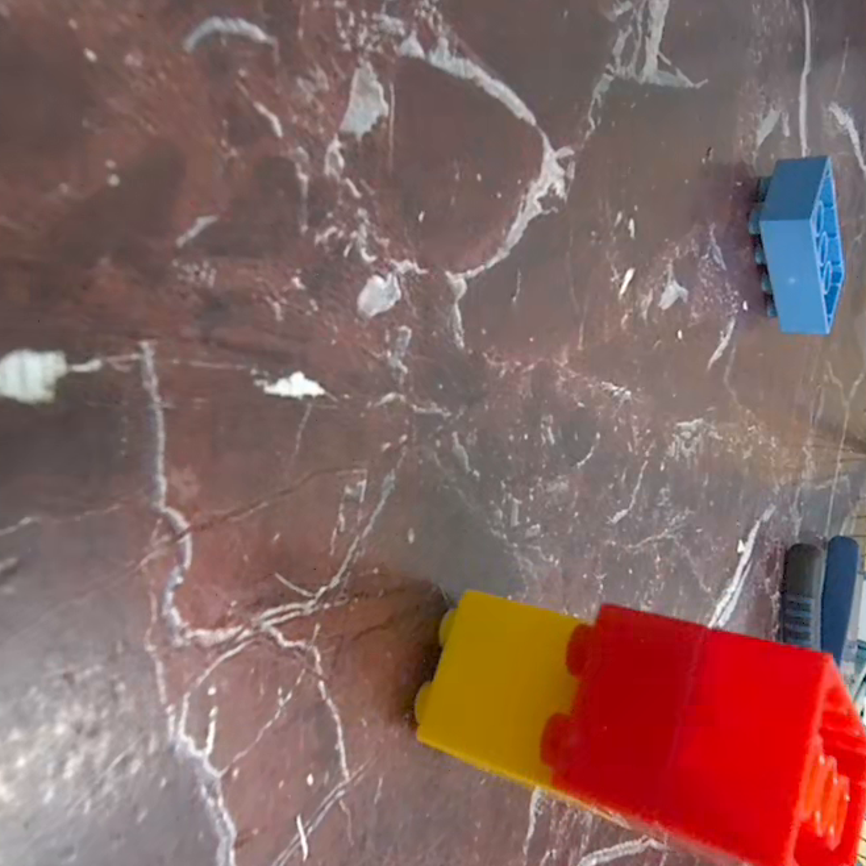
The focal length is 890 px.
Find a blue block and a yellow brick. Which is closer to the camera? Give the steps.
Blue block: at (796, 213), depth: about 33.6 cm
Yellow brick: at (499, 685), depth: about 17.9 cm
Compare the depths: 17.9 < 33.6
Closer: yellow brick
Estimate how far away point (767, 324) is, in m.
0.39
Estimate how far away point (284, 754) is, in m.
0.16
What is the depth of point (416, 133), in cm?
17.2
